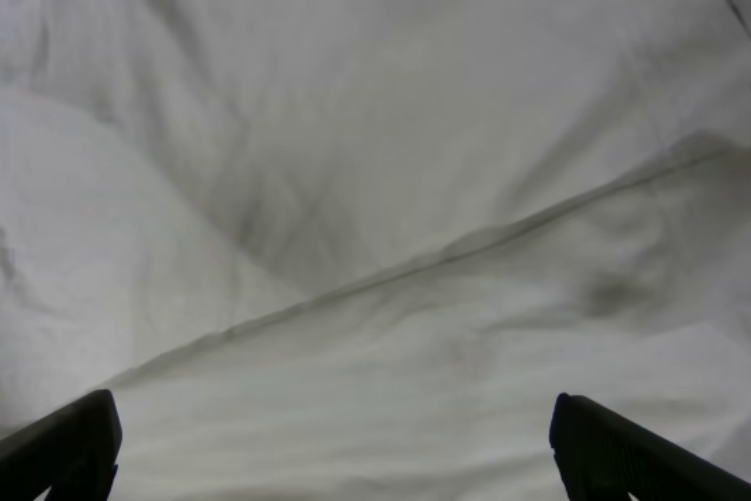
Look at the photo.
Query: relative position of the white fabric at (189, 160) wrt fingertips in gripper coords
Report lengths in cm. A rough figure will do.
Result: 7 to the left, 2 up, 13 forward
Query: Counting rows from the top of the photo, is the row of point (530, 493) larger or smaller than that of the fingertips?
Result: larger
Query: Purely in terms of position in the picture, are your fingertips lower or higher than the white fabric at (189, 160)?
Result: lower
